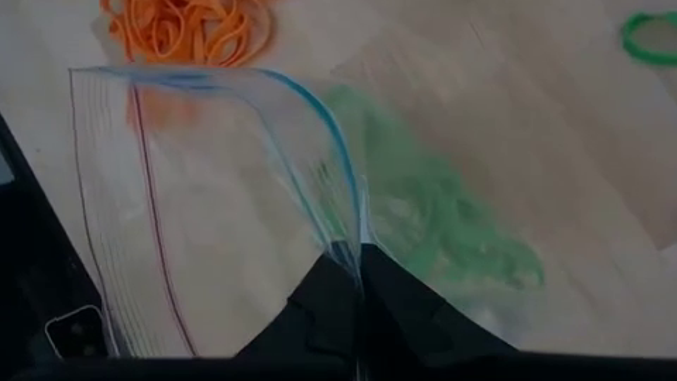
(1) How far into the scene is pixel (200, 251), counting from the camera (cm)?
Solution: 31.4 cm
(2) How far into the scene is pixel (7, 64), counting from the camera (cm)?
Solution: 35.2 cm
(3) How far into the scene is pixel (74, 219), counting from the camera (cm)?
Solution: 34.7 cm
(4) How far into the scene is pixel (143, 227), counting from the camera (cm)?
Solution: 32.6 cm
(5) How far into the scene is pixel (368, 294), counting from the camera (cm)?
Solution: 8.0 cm
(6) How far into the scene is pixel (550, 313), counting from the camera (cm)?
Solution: 25.2 cm
